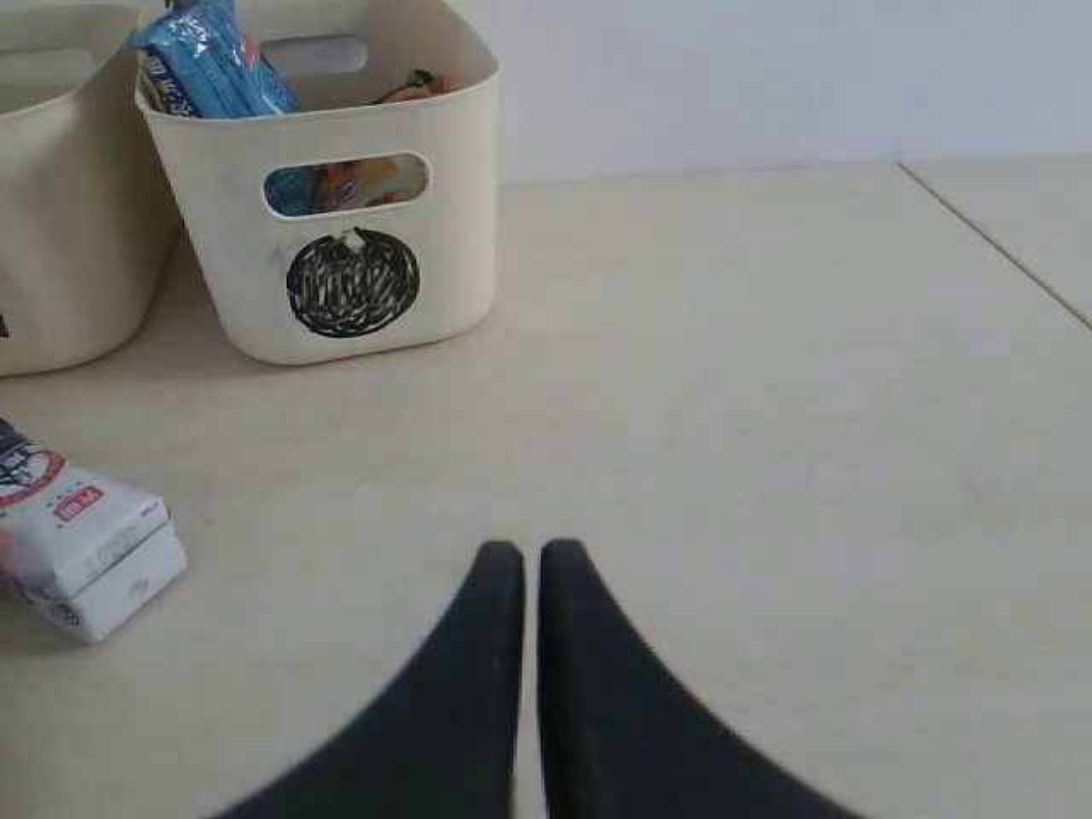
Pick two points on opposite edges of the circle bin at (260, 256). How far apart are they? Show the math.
Real span ≈ 15.7 cm
Opposite edges: (171, 182), (495, 182)
Apparent span = 495 - 171 = 324 px
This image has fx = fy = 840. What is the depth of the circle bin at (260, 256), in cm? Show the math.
Distance from the camera = focal length * real span / apparent span = 840 * 15.7 / 324 = 40.7 cm
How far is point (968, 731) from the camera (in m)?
0.289
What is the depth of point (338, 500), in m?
0.384
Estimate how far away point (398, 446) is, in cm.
41.3
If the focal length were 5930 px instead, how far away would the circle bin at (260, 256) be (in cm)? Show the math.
Distance from the camera = focal length * real span / apparent span = 5930 * 15.7 / 324 = 287.3 cm
